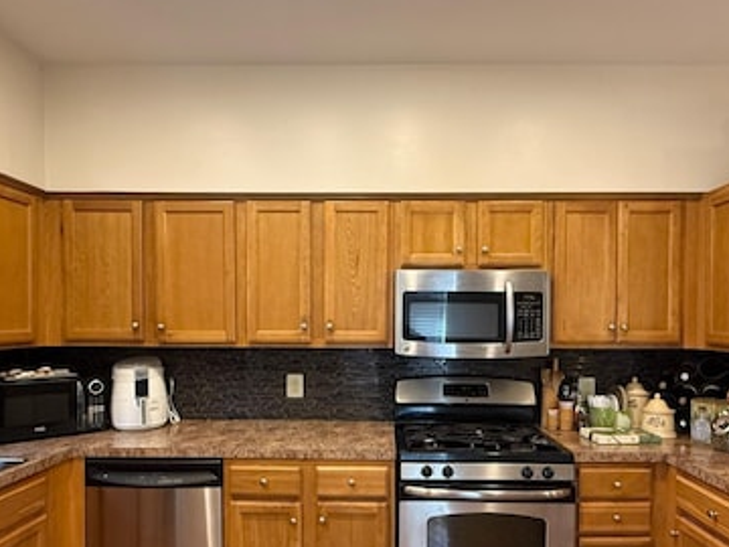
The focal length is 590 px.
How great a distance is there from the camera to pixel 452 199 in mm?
2989

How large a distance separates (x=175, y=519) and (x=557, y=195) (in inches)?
92.1

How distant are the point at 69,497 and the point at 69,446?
0.70 ft

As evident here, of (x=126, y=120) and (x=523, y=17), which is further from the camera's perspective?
(x=126, y=120)

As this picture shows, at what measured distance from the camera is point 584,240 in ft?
9.67

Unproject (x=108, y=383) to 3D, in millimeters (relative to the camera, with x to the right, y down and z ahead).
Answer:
(-1371, 608, 3196)

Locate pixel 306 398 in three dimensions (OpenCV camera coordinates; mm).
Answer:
(-311, 694, 3208)

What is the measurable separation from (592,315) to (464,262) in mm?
686

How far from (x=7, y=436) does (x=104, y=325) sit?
658 millimetres

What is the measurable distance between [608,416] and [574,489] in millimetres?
557

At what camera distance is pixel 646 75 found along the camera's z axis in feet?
9.88

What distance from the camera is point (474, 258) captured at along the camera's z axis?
294 centimetres

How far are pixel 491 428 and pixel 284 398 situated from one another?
1120mm

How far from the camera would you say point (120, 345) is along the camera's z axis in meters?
2.98

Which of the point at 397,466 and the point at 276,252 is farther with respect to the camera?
the point at 276,252

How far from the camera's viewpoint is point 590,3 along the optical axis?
243cm

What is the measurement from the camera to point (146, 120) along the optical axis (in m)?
3.11

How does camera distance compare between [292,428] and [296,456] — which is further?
[292,428]

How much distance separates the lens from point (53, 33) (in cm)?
280

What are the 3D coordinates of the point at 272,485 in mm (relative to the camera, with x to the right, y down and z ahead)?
(-399, 931, 2523)

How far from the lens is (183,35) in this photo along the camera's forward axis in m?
2.79
